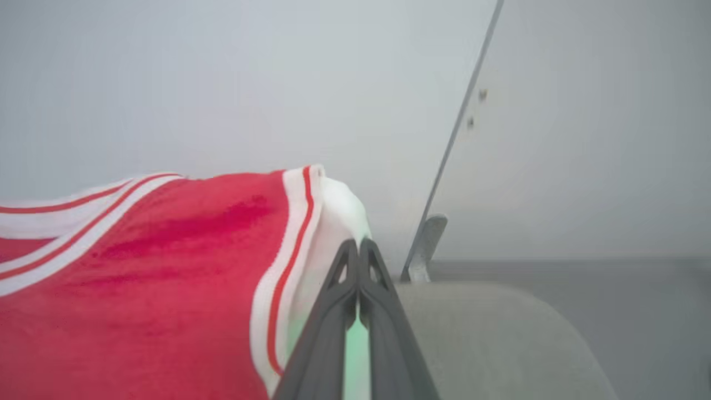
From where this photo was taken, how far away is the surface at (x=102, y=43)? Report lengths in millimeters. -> 209 millimeters.
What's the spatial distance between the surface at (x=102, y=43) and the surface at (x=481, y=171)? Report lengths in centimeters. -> 37.4 centimeters.
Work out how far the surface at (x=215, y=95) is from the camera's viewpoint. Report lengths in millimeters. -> 233 millimeters.
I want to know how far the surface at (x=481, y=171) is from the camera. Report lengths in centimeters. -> 31.5 centimeters.
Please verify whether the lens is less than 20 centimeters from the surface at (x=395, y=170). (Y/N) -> N.
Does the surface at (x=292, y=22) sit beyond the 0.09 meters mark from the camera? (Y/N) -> Y.
